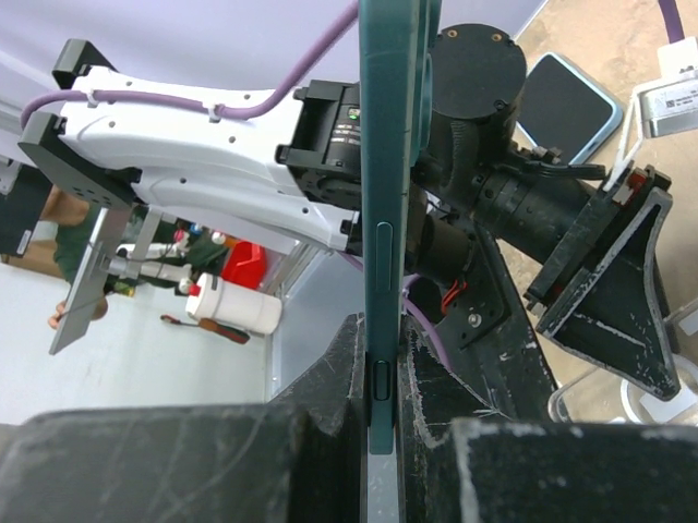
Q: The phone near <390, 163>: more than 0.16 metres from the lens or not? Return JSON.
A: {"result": false}
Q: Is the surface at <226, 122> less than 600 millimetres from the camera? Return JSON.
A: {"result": true}
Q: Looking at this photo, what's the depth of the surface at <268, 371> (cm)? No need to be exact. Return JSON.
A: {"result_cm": 93}
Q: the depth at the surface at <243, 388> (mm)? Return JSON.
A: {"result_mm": 2982}
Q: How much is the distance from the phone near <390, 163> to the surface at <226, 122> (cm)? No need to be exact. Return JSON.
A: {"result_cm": 28}
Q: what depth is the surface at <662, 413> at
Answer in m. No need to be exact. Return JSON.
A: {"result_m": 0.29}
